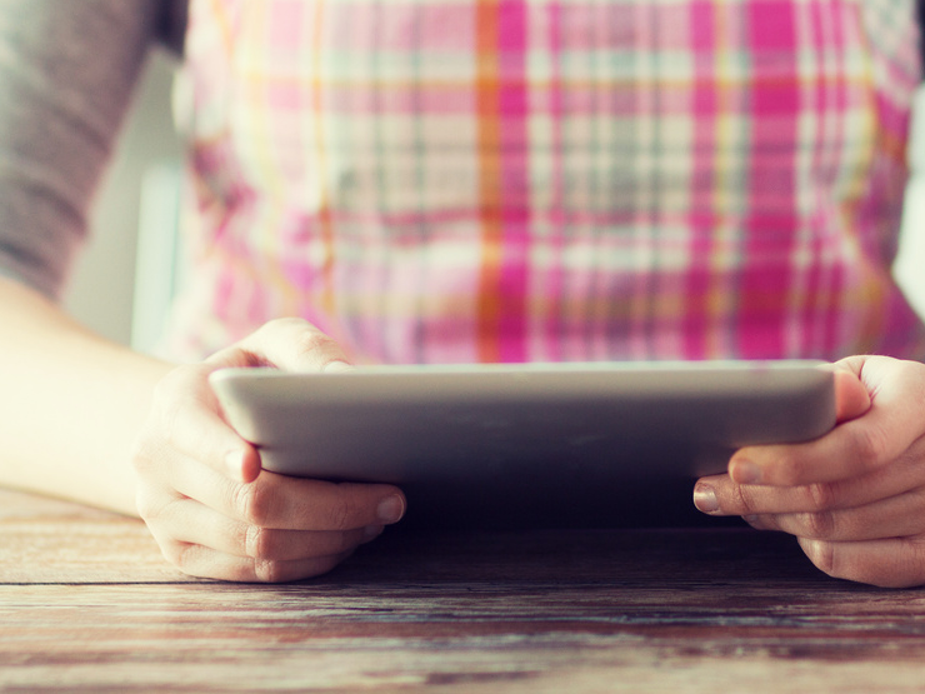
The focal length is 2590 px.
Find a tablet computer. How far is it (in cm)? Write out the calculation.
Position in the image: (528, 428)
Endpoints: (238, 432), (835, 419)
Apparent size = √((835 - 238)² + (432 - 419)²) = 597 px
Physical size ≈ 21.9 cm
Distance = focal length × physical size / apparent size = 2590 × 21.9 / 597 = 95.0 cm
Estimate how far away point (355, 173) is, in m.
1.33
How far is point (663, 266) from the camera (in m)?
1.34
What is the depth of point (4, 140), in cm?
130.9
